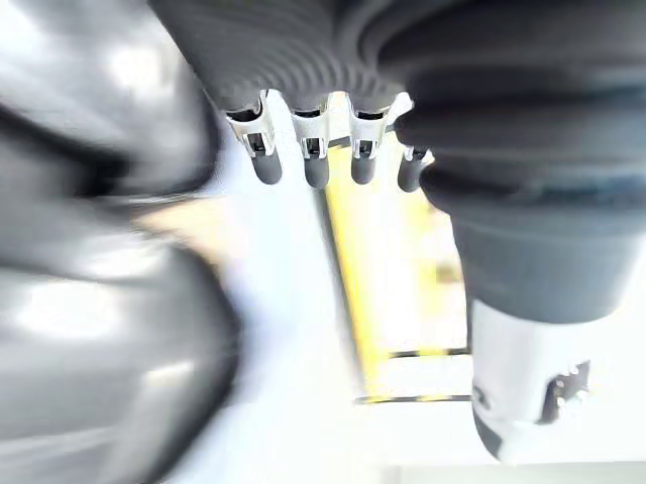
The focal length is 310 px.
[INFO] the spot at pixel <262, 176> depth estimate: 15 cm
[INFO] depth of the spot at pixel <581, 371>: 7 cm
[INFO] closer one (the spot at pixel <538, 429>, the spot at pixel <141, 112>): the spot at pixel <538, 429>
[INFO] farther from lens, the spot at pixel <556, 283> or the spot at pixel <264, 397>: the spot at pixel <264, 397>
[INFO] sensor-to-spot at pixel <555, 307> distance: 6 cm
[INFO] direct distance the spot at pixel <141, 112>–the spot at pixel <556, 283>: 21 cm
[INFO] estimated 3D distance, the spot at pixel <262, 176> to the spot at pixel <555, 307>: 13 cm
